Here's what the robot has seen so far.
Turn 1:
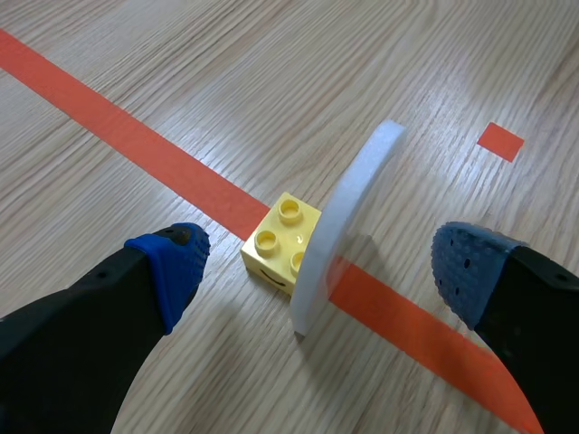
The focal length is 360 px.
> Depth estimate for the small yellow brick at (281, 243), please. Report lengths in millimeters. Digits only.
137
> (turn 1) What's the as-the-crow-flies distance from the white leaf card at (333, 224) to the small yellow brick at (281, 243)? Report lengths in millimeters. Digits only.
59
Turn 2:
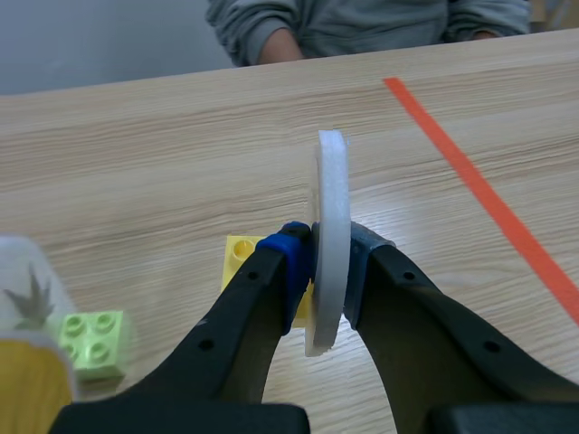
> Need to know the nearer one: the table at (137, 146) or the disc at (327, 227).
disc
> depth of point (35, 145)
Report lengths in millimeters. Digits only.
323
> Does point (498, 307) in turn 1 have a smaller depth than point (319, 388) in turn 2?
Yes.
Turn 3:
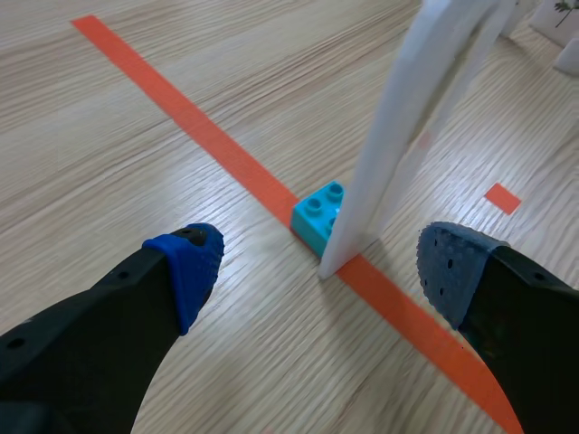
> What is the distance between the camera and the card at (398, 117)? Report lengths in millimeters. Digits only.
101
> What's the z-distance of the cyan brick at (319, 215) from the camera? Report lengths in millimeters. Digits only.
188
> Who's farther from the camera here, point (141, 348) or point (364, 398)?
point (364, 398)
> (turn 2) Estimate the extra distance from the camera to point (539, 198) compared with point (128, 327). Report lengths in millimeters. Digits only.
82
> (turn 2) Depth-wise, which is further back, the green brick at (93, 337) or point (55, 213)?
point (55, 213)
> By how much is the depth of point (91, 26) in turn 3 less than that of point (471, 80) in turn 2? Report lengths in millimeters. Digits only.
124
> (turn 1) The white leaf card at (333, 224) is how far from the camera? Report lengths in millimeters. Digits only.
80
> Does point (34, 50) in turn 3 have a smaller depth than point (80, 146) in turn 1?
No.
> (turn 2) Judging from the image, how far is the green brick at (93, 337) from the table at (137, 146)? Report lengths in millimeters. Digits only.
192
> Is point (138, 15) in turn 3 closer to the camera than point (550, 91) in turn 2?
Yes.
